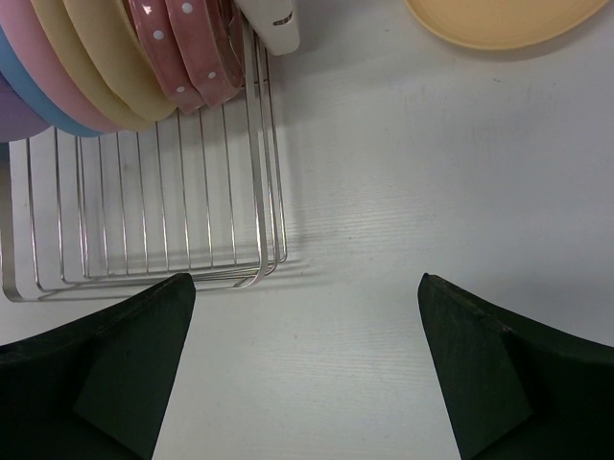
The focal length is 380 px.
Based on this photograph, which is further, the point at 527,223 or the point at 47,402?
the point at 527,223

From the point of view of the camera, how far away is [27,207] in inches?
21.33

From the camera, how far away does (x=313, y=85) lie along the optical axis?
0.41 m

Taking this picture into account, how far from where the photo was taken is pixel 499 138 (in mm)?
345

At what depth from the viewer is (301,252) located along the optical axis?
1.324 ft

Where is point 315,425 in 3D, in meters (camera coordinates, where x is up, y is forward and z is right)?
(-0.205, 0.392, 0.012)

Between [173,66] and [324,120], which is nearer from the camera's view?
[173,66]

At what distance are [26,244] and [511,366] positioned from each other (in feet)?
2.10

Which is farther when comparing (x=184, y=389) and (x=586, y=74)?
(x=184, y=389)

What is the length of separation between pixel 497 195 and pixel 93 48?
35.9cm

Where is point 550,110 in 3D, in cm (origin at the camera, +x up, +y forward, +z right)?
(10.5, 33.2, 21.9)

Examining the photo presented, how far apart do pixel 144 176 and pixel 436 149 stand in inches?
13.57

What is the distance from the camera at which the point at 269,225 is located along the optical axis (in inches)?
16.32

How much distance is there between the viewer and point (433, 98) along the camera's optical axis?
36.5cm

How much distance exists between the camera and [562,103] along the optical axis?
1.081 feet

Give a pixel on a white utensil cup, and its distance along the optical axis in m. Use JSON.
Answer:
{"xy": [273, 24], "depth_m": 0.314}

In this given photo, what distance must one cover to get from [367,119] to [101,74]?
0.24 metres

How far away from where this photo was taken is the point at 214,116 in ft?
1.44
